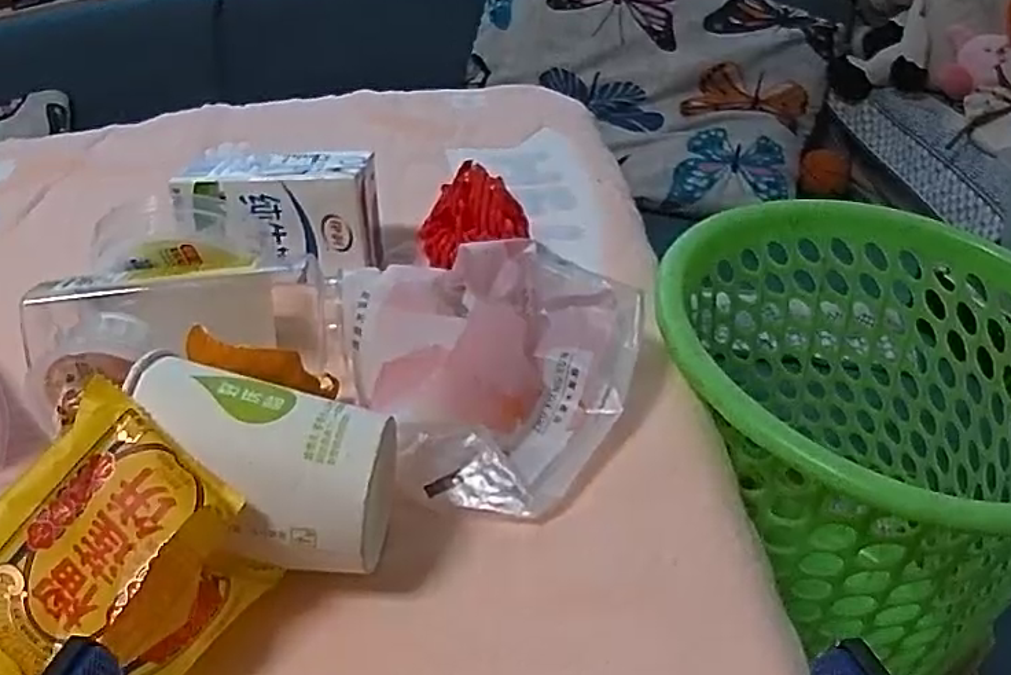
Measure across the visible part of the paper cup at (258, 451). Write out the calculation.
Actual size ~ 5.3 cm
Edge pixels: (230, 549), (277, 387)
Apparent size = sqrt((277 - 230)**2 + (549 - 387)**2) = 169 px
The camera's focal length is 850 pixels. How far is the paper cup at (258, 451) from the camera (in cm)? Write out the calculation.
Distance from the camera = focal length * actual size / apparent size = 850 * 5.3 / 169 = 26.7 cm
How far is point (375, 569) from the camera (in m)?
0.286
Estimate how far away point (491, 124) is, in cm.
66.1
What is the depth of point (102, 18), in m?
1.355
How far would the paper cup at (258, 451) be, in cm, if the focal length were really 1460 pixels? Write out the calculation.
Distance from the camera = focal length * actual size / apparent size = 1460 * 5.3 / 169 = 45.8 cm
